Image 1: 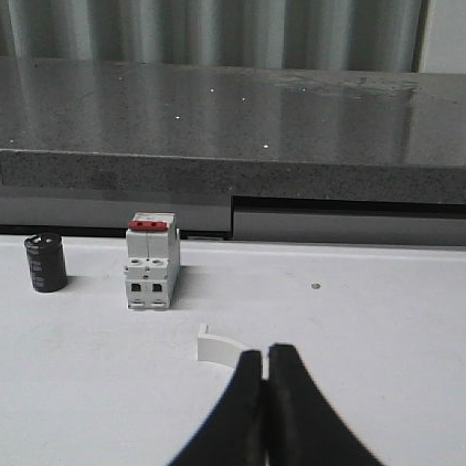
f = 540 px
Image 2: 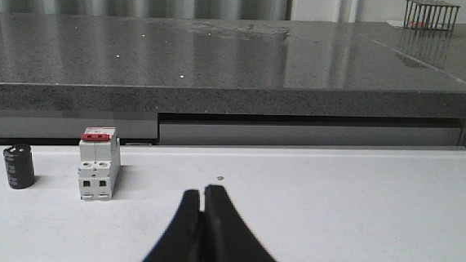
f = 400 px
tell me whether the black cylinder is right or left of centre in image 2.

Left

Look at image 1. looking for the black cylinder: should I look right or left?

Left

